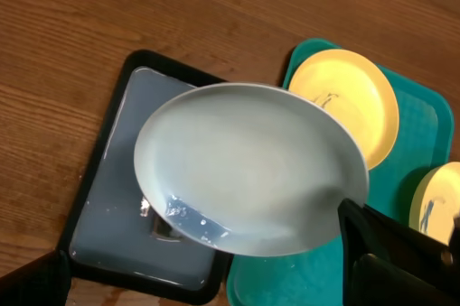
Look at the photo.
how far in front of the tool tip is the tray at 285,289, along the approach
Give it in centimeters. Leave out the unit.
21.4

Could you tell me the side and height adjustment to line the gripper up with the tray at 285,289 in centimeters? Leave out the unit. Count right and down as positive.
10.0, 26.0

Say whether the plate at 339,80 is left of the gripper. Reply YES or NO.
NO.

